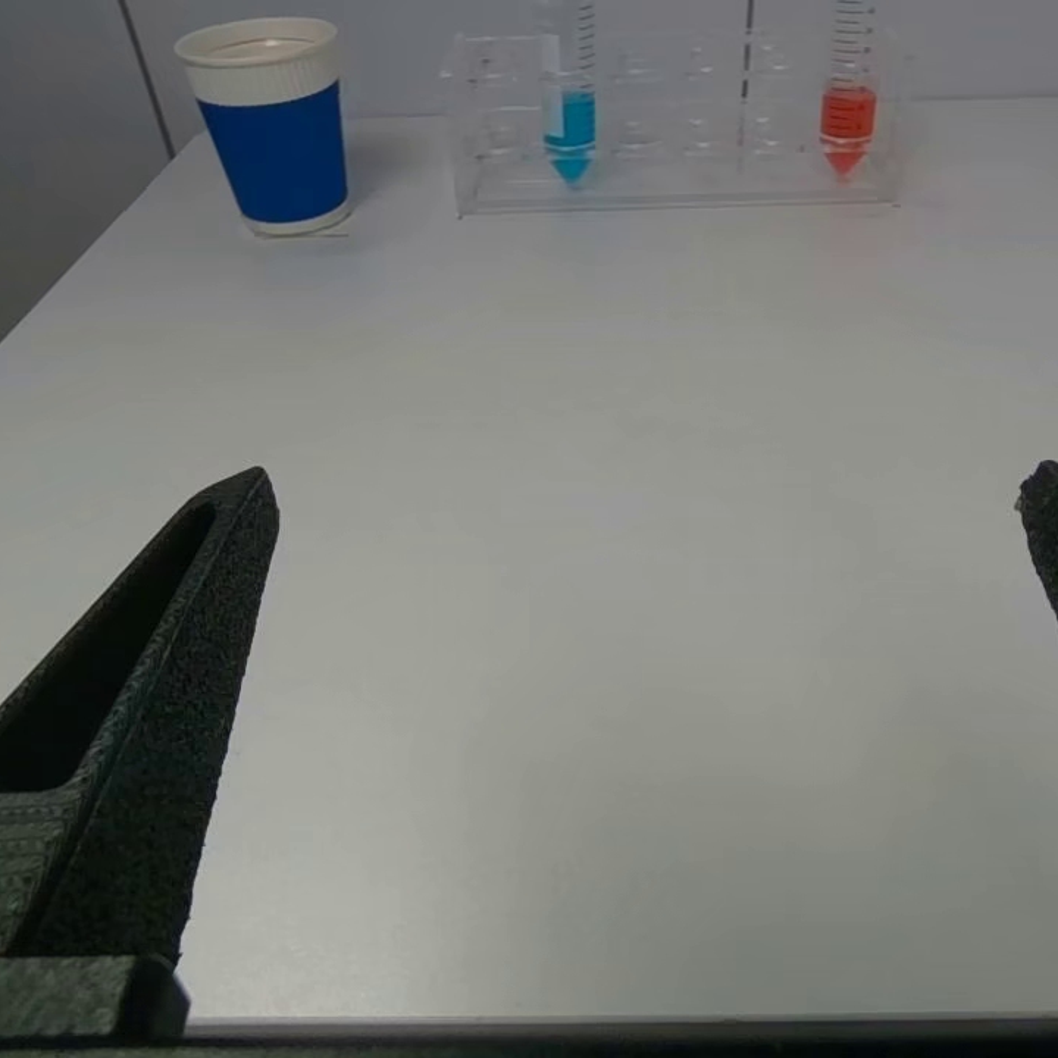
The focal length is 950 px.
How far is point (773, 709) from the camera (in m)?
0.270
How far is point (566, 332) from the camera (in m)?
0.429
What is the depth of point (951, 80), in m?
0.637
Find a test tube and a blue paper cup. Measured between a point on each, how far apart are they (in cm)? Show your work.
Test tube: at (860, 100), depth ≈ 49.4 cm
Blue paper cup: at (265, 60), depth ≈ 45.0 cm
Gap across the image ≈ 29.7 cm
Depth gap = 49.4 - 45.0 = 4.4 cm
Total distance = sqrt(gap across the image^2 + depth gap^2) = sqrt(29.7^2 + 4.4^2) = 30.0 cm
